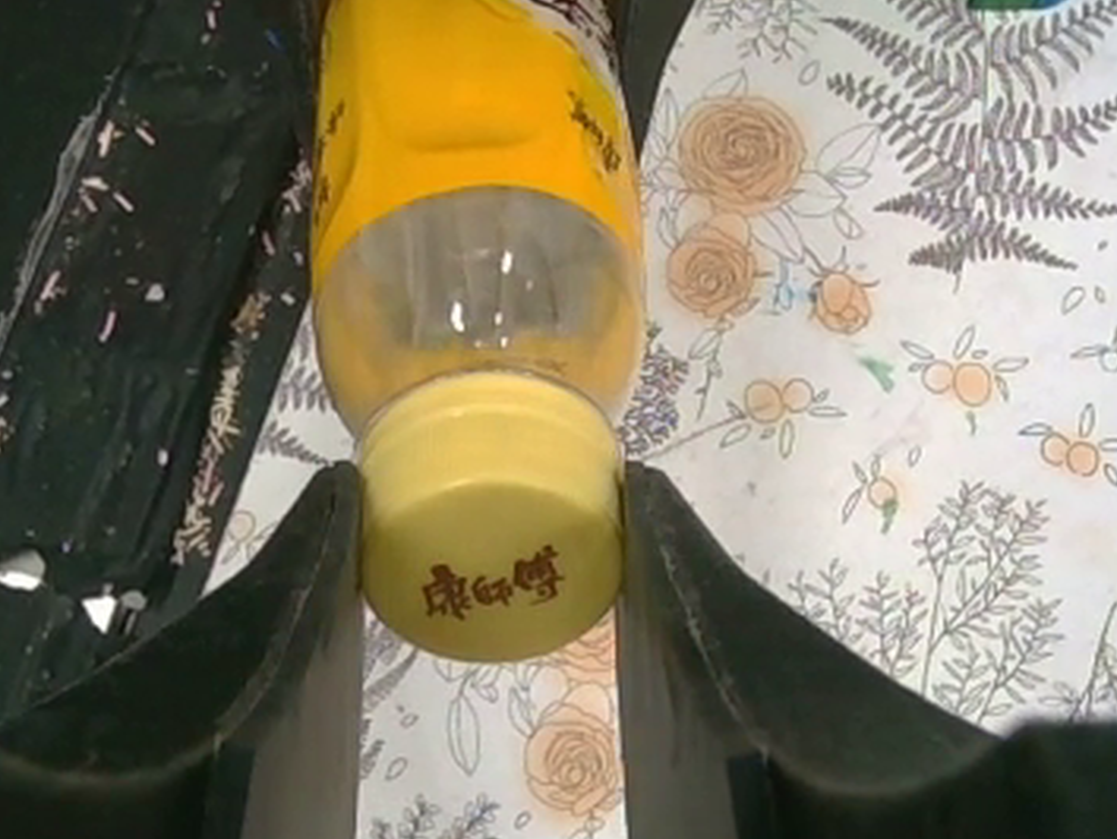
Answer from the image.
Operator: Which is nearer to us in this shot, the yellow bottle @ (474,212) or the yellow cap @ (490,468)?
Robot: That's the yellow cap.
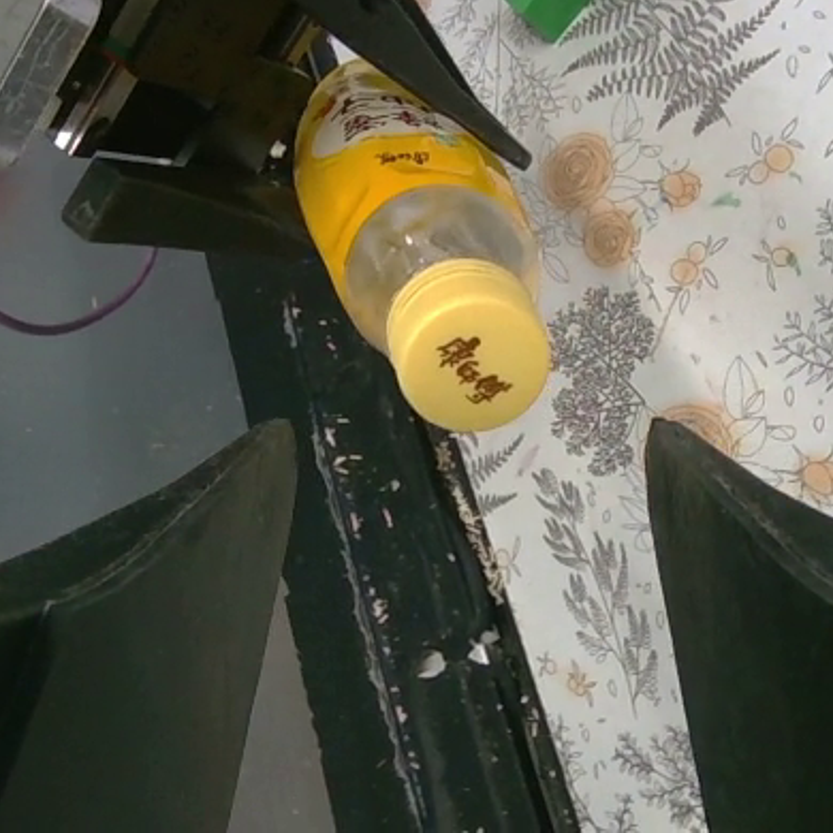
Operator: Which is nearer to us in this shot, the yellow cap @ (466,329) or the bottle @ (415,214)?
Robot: That's the yellow cap.
